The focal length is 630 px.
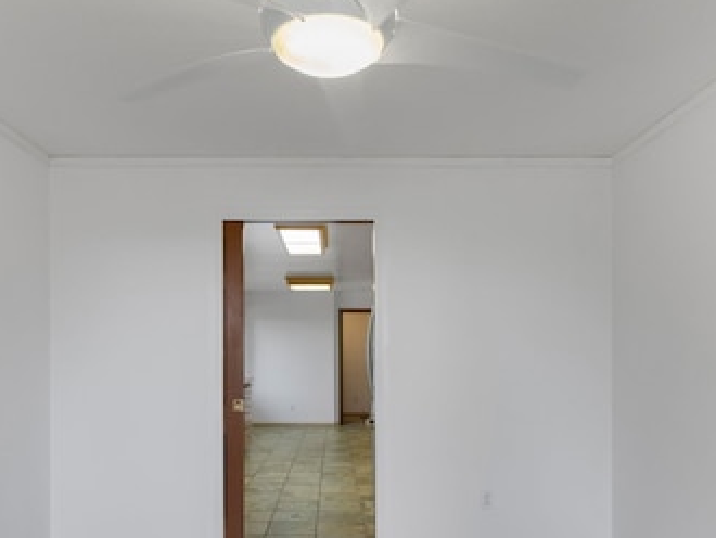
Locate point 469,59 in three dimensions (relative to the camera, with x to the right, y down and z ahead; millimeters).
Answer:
(440, -823, 2658)

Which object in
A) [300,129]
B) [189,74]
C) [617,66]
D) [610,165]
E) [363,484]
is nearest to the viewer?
[189,74]

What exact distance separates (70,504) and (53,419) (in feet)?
1.72

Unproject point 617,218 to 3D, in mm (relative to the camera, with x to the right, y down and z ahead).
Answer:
(1562, -287, 3965)

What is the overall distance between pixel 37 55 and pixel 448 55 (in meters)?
1.63

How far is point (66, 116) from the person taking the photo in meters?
3.19

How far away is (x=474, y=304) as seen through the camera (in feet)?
12.9

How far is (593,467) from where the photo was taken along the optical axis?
3.86 metres

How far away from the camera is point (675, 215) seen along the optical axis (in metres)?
3.29

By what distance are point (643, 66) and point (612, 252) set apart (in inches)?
57.8

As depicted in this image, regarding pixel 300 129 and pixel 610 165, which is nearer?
pixel 300 129

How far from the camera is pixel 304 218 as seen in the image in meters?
3.92

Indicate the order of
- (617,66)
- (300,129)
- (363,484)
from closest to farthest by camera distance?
(617,66)
(300,129)
(363,484)

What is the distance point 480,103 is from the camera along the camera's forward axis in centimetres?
314

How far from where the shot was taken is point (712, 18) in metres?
2.42

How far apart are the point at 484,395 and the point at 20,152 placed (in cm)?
304

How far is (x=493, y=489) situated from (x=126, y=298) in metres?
2.53

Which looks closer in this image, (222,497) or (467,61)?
(467,61)

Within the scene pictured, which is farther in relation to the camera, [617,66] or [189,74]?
[617,66]

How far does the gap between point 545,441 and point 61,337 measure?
3031 millimetres

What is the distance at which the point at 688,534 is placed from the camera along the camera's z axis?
300cm

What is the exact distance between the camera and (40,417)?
11.6 feet

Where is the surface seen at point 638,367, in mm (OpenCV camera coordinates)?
(1574, 572, 3595)
